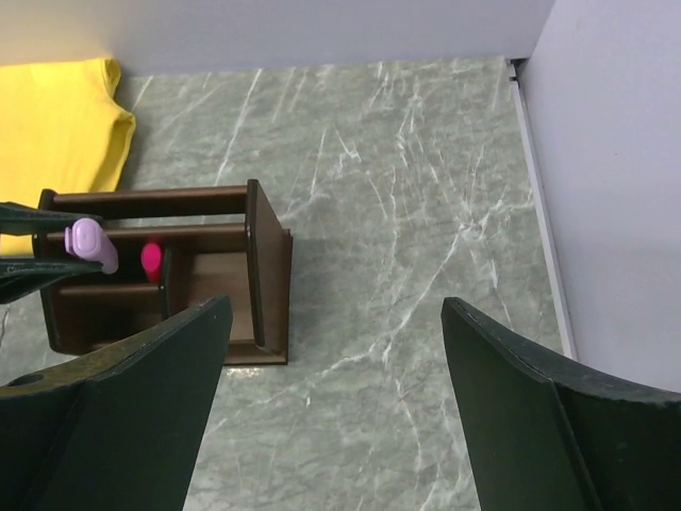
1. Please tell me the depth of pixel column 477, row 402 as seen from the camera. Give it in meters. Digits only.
0.107
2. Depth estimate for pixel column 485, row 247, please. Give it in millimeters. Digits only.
462
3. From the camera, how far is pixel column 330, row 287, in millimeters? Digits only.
454
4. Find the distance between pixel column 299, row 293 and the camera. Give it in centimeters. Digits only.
45.4
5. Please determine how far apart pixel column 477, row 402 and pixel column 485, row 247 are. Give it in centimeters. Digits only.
37.7
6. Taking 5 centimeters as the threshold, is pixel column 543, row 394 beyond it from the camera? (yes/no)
Yes
